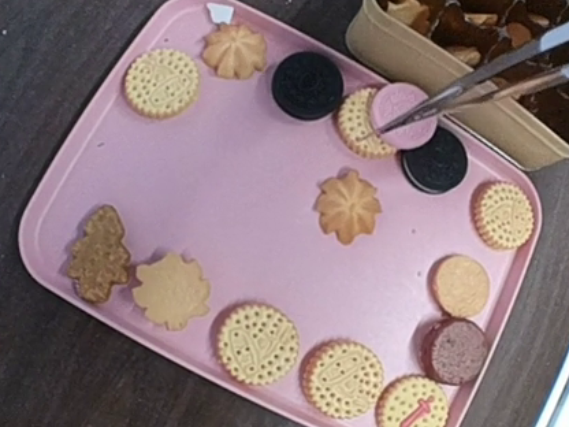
**distance camera pixel (21, 45)
(in metres)**
roughly 0.280 meters

**Is pixel (41, 299) nearer the camera than pixel (207, 4) is? Return a boolean.**
true

**What distance is pixel (222, 130) from the camera at (metres)?**
roughly 0.286 meters

